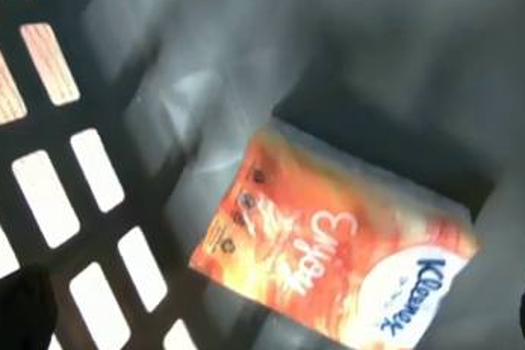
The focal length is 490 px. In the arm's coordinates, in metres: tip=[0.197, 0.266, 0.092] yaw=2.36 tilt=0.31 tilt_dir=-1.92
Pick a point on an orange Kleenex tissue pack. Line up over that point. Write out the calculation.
Orange Kleenex tissue pack: pixel (335, 246)
Spot straight below the gripper: (301, 207)
Error right in the image ≈ 0.010 m
Error up in the image ≈ -0.011 m
Image right, in the arm's axes = (cos(yaw), sin(yaw)) = (cos(2.36), sin(2.36)) = (-0.710, 0.704)
Image up, in the arm's axes = (-sin(yaw), cos(yaw)) = (-0.704, -0.710)
Move = error right × image right + error up × image up = 0.010 × (-0.710, 0.704) + (-0.011) × (-0.704, -0.710) = (0.001, 0.015) m
New position = tip + move = (0.197, 0.266) + (0.001, 0.015) = (0.198, 0.281) m
Distance to move = √(0.001² + 0.015²) = 0.015 m
Already lined up (within 0.02 m)? 0.015 < 0.02, so yes
